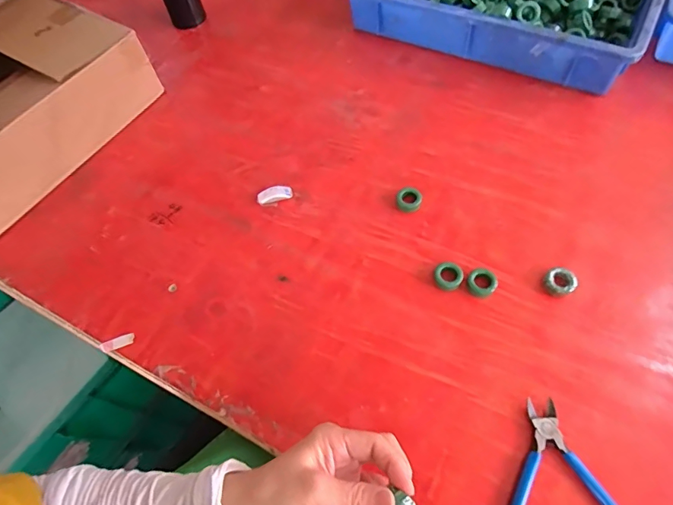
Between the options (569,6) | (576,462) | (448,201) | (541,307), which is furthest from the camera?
(569,6)

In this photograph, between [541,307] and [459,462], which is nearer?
[459,462]

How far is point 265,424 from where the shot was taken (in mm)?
440

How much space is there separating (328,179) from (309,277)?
0.14 meters

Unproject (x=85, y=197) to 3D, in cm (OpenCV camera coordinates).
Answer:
(-34.7, -7.6, 61.0)

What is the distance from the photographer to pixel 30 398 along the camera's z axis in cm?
101.1

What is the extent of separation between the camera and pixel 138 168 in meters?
0.62

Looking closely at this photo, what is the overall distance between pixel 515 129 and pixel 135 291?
53.3 cm

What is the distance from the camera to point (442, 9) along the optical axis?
62.0 centimetres

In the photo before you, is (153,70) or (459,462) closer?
(459,462)

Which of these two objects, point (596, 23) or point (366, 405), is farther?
point (596, 23)

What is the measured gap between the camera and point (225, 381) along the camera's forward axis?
0.47m

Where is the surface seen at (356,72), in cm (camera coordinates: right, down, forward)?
(3.2, -28.5, 69.9)

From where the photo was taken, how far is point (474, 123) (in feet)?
2.02

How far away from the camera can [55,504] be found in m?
0.36

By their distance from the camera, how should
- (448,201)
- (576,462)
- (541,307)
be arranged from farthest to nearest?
(448,201)
(541,307)
(576,462)

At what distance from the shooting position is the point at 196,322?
1.636 ft

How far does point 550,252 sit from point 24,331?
112.5 cm

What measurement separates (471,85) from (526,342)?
404mm

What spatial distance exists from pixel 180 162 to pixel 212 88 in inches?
6.24

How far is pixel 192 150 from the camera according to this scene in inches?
24.30

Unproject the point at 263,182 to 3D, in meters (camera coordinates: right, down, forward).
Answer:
(-0.097, -0.093, 0.588)

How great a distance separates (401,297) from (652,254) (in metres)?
0.28
